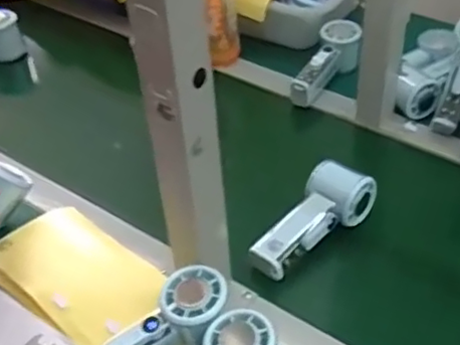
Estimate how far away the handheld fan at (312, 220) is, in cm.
63.2
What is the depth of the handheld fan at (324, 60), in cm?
85.8
